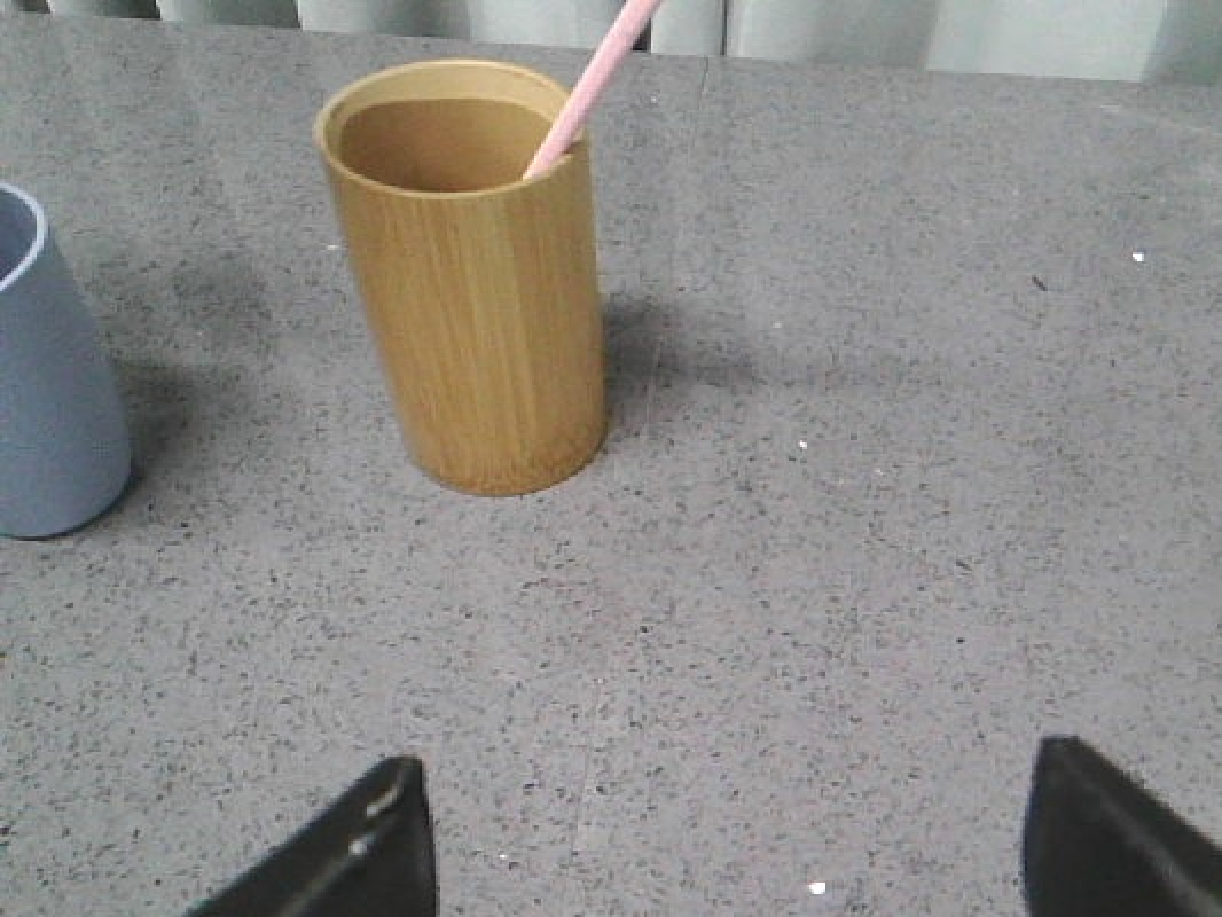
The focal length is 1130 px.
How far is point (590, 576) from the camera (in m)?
0.40
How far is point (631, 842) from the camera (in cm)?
33.2
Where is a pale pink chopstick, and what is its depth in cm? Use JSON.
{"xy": [592, 79], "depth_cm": 31.3}
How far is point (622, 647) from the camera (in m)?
0.38
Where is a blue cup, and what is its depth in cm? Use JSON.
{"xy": [47, 379], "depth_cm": 35.8}
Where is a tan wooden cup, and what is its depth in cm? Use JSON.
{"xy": [471, 285], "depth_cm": 34.3}
